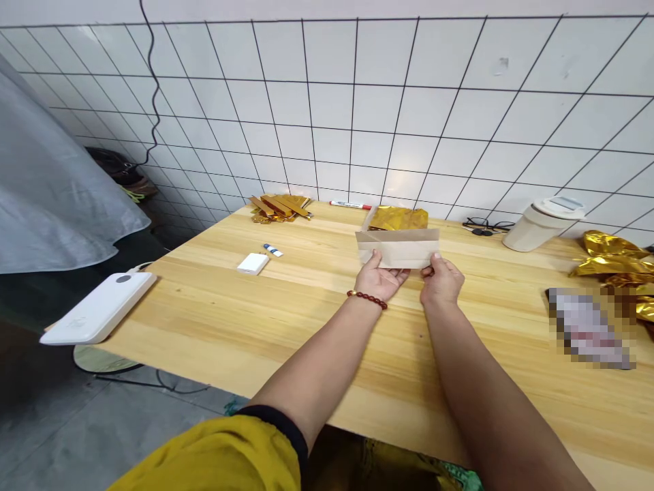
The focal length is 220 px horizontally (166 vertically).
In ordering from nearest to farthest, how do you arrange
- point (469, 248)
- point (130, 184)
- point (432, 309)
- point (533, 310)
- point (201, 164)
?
1. point (432, 309)
2. point (533, 310)
3. point (469, 248)
4. point (201, 164)
5. point (130, 184)

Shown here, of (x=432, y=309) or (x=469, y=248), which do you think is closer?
(x=432, y=309)

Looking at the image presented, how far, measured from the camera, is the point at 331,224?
59.6 centimetres

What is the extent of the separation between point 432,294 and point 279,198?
570 millimetres

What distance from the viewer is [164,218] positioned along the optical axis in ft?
3.786

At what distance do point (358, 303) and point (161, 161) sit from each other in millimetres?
942

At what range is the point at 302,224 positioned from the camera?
59.9 cm

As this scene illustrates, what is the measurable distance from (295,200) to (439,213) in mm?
447

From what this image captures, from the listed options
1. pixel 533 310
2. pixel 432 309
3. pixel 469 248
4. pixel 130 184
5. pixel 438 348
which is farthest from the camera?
pixel 130 184

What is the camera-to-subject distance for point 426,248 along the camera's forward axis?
0.374 m

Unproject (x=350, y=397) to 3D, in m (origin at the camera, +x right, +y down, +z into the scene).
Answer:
(0.031, 0.256, 0.267)

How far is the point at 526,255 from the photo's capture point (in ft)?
1.551

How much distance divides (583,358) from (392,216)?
1.625ft

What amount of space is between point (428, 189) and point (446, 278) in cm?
35.7

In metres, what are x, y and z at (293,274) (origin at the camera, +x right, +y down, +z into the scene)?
(-0.065, 0.078, 0.441)

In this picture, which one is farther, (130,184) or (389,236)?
(130,184)

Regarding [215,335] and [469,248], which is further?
[469,248]

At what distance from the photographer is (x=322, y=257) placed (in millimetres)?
479

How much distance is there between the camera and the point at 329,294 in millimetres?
393

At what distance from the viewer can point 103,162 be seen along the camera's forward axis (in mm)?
865

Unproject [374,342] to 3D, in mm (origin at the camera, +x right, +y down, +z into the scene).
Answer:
(74, 197, 320)

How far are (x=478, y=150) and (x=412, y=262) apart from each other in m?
0.363

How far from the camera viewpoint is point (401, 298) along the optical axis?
1.244ft
